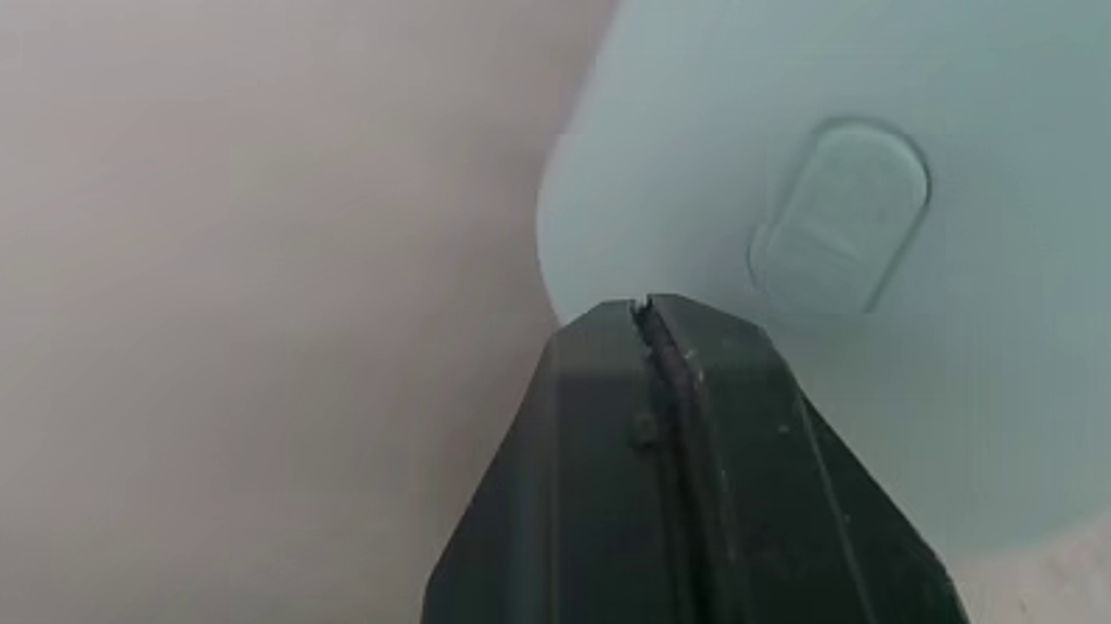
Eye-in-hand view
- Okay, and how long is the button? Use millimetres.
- Approximately 17 mm.
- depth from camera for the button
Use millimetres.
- Somewhere near 88 mm.
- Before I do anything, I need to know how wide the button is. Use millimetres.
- 10 mm, roughly.
